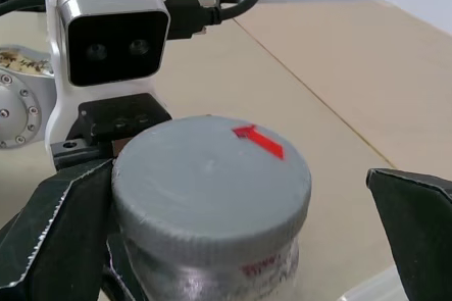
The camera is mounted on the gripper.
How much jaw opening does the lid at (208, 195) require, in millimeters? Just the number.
46
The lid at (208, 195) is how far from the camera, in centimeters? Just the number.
9.2
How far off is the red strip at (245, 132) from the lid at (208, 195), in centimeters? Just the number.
2.8
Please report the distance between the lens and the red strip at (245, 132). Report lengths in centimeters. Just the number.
11.4
